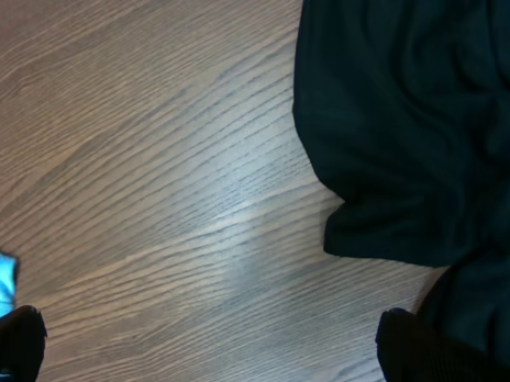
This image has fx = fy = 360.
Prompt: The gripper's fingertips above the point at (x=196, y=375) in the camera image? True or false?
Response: True.

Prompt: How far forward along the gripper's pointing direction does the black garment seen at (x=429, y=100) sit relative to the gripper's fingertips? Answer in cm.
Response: 20.3

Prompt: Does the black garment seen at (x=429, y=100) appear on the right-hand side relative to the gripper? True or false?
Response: True.

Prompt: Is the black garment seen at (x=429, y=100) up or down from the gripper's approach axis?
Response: up

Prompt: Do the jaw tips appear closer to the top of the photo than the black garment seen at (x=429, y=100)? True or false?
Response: False.

